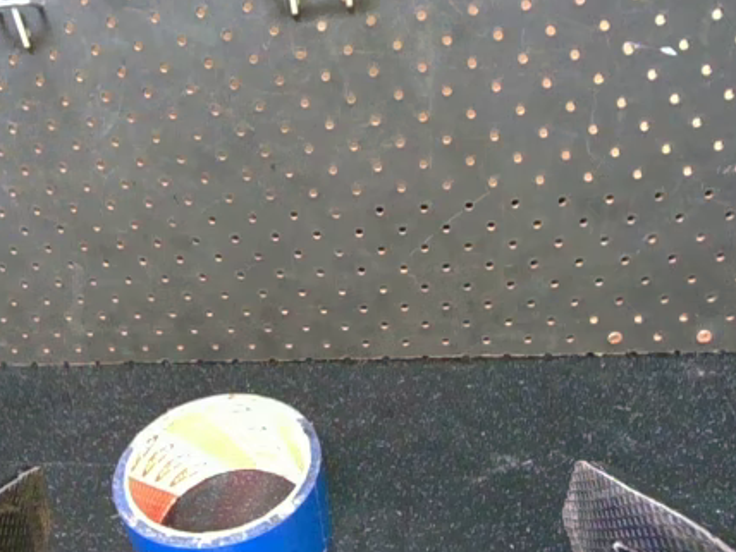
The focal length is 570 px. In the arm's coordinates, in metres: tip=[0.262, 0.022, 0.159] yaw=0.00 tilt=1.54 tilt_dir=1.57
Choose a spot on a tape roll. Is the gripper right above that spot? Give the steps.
Tape roll: at (220, 499)
Spot straight below the gripper: below the image
Gap right in the image ≈ -0.063 m
Gap up in the image ≈ 0.127 m
Image right, in the arm's axes = (cos(yaw), sin(yaw)) = (cos(0.00), sin(0.00)) = (1.000, 0.000)
Image up, in the arm's axes = (-sin(yaw), cos(yaw)) = (0.000, 1.000)
Move = gap right × image right + gap up × image up = -0.063 × (1.000, 0.000) + 0.127 × (0.000, 1.000) = (-0.063, 0.127) m
Target = tip + move = (0.262, 0.022) + (-0.063, 0.127) = (0.199, 0.149) m
Length of the move = √((-0.063)² + 0.127²) = 0.142 m
Lined up (within 0.02 m)? 0.142 ≥ 0.02, so no
